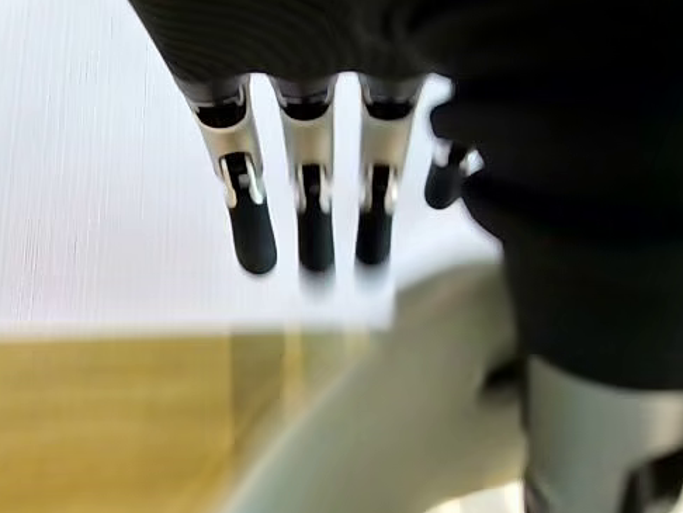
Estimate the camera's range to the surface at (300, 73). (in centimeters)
Approximately 7.5 cm.
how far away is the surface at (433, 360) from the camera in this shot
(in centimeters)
Approximately 11.5 cm.
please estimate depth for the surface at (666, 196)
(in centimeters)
Approximately 4.7 cm.
